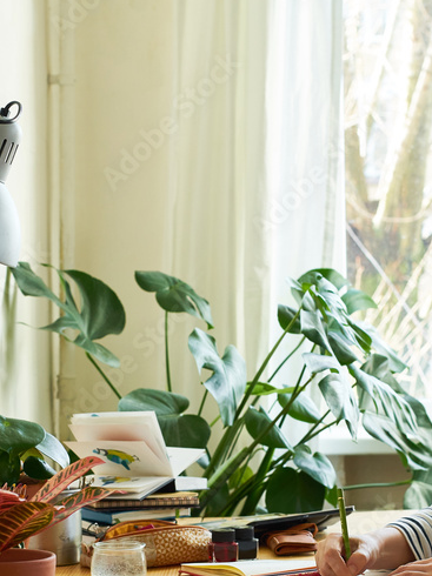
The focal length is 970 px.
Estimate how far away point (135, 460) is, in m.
1.76
